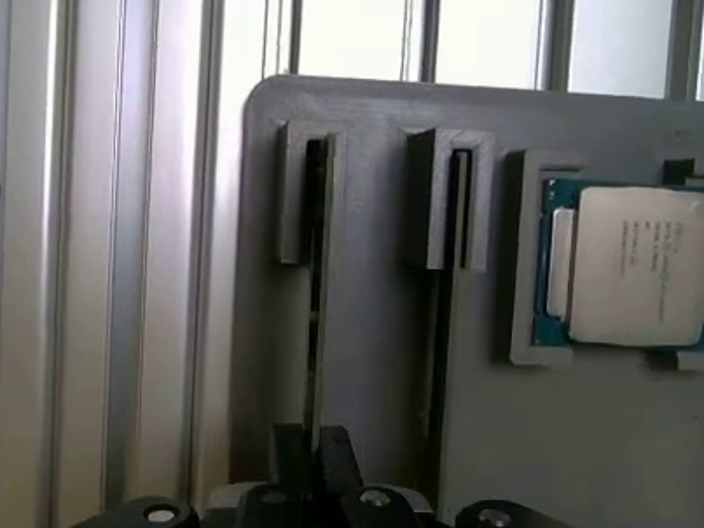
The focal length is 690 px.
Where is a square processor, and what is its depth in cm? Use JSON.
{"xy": [631, 263], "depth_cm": 18.0}
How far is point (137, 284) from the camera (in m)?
0.196
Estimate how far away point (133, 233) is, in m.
0.195
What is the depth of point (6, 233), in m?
0.193
